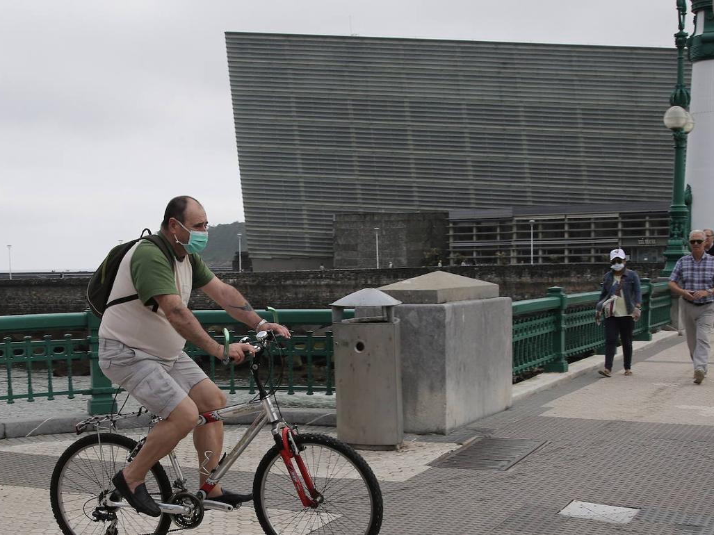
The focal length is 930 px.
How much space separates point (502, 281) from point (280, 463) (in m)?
52.3

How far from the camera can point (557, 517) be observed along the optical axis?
16.7 ft

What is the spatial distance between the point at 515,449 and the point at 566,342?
17.0 ft

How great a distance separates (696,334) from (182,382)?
7598mm

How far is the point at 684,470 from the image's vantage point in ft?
20.1

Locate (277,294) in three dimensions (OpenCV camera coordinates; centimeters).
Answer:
(-511, 171, 5967)

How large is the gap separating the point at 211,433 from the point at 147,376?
1.33ft

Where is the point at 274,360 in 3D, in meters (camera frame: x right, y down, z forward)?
(-1.11, 1.27, 12.67)

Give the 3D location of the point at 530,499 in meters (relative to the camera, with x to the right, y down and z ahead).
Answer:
(1.02, 1.37, 5.48)

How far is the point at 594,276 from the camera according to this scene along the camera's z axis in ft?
172

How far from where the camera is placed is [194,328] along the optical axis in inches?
163

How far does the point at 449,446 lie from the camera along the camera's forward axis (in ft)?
23.0

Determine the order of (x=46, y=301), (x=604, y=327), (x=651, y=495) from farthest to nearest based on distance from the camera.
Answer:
(x=46, y=301)
(x=604, y=327)
(x=651, y=495)

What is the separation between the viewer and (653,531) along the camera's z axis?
484 centimetres

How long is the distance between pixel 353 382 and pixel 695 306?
527 centimetres

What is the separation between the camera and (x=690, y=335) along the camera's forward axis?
35.0ft

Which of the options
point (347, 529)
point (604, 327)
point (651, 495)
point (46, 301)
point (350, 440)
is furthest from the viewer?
point (46, 301)

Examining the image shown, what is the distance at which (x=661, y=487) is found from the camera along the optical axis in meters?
5.70

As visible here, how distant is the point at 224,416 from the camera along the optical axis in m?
4.35

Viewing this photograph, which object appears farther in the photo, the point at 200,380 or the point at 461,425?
the point at 461,425

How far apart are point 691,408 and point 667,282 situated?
944cm

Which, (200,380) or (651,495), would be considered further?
(651,495)
